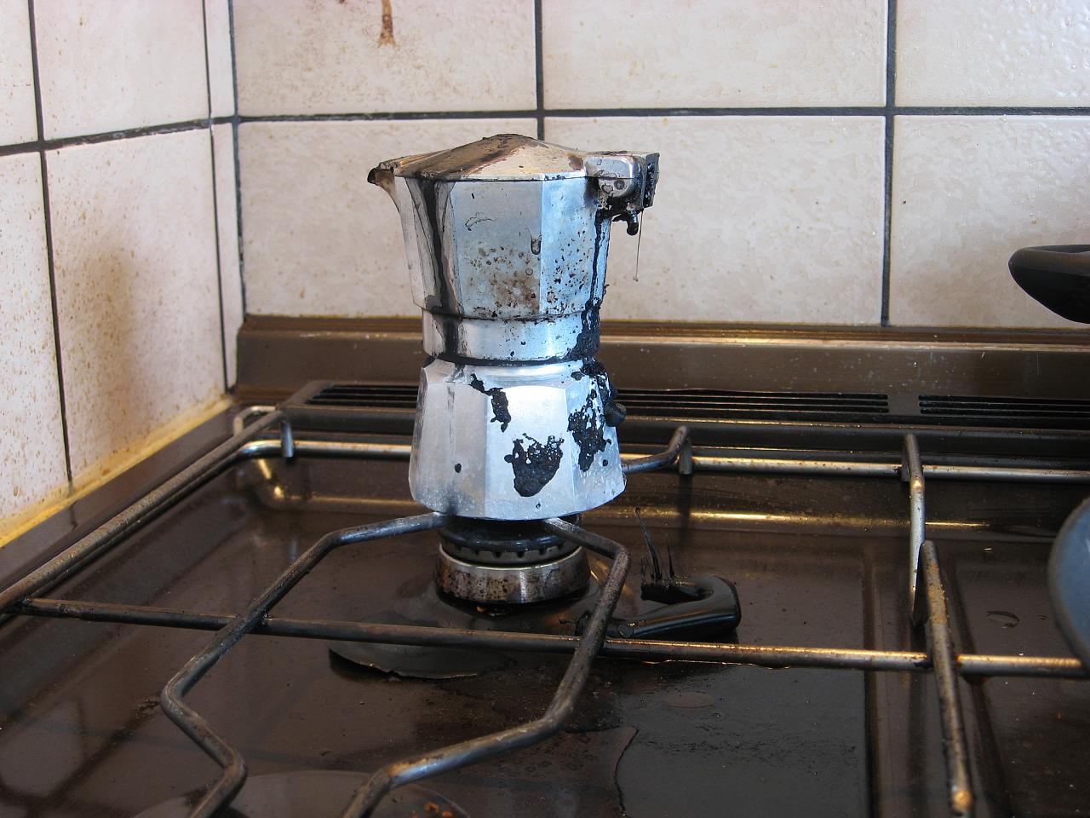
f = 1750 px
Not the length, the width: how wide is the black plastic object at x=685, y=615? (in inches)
1.0 inches
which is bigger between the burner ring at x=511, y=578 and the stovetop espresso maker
the stovetop espresso maker
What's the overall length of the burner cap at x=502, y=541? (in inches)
2.1 inches
